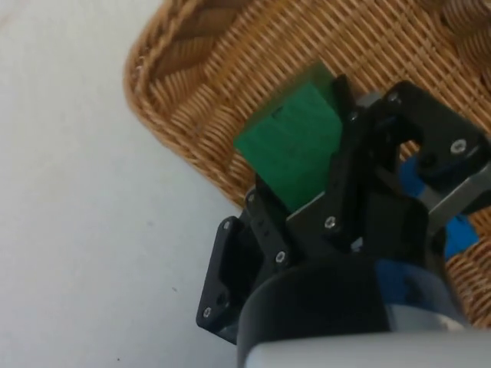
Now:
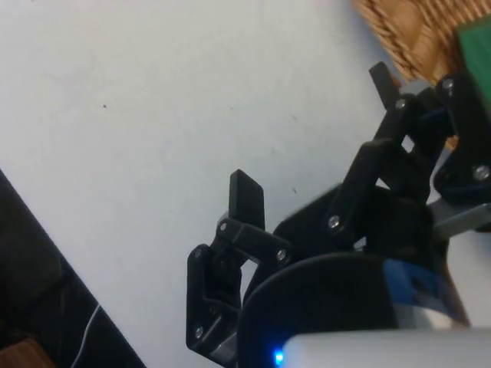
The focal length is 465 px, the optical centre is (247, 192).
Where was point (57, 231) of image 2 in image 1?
out of view
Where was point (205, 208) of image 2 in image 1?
[92, 319]
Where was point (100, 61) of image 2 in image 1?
out of view
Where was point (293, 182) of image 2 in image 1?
[169, 281]
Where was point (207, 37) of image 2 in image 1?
[34, 163]
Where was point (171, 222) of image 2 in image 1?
[63, 338]
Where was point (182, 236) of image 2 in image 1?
[79, 348]
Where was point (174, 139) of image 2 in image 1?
[37, 263]
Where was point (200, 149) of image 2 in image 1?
[67, 267]
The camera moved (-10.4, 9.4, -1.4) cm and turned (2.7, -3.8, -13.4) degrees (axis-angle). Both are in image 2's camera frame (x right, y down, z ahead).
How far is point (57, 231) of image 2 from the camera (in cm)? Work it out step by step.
In image 1: out of view, so can't triangulate
Depth ≈ 54.0 cm
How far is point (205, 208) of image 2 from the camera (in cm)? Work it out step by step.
In image 1: (92, 319)
Lens distortion: small
Without the rotation = (92, 319) rotated by (-2.7, 3.8, 13.4) degrees = (96, 304)
Shift in x = 96 - 205 = -109 px
Pixels from centre = 96 - 247 = -151 px
Depth = (focal length · move right - pixels from centre · move ahead) / shift = (465 · (-10.4) - (-151) · (-1.4)) / (-109) = (-4836 - 211.4) / (-109) = -5047.4 / (-109) = 46.3 cm
